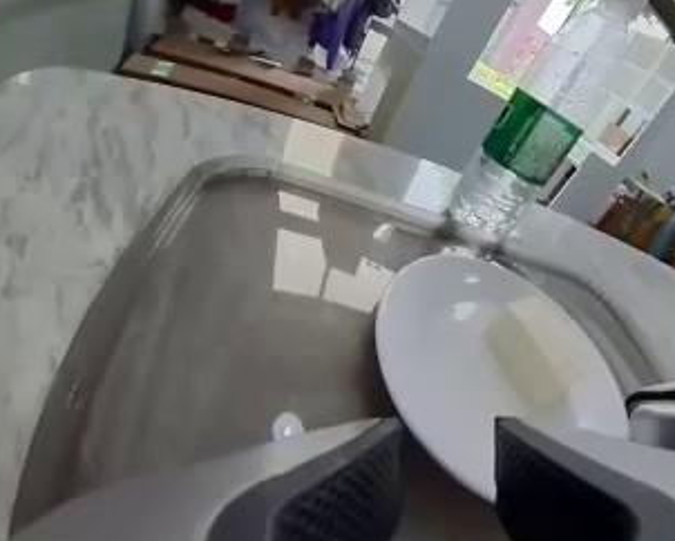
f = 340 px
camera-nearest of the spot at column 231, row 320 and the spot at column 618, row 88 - The spot at column 231, row 320
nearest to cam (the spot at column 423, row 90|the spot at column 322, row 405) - The spot at column 322, row 405
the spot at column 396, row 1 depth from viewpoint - 190.0 centimetres
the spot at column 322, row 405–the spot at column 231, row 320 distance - 5.1 centimetres
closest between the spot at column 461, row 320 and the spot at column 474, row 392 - The spot at column 474, row 392
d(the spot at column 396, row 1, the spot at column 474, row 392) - 259.5 centimetres
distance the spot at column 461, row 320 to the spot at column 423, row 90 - 146.9 centimetres
